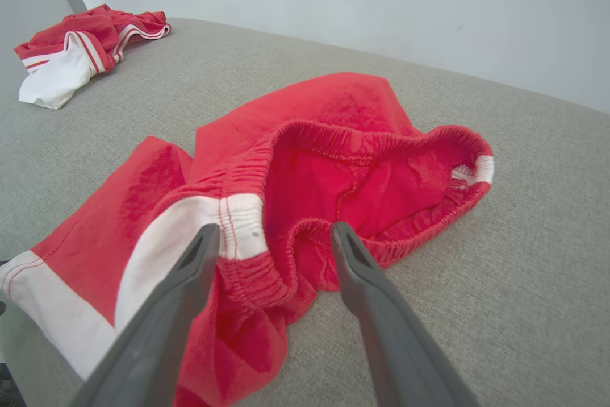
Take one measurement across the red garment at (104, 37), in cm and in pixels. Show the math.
Physical span ~ 21.4 cm
Endpoints: (23, 63), (165, 18)
Apparent span = sqrt((165 - 23)**2 + (63 - 18)**2) = 149 px
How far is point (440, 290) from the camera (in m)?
0.155
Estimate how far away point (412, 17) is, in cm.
43.8
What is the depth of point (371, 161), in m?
0.163
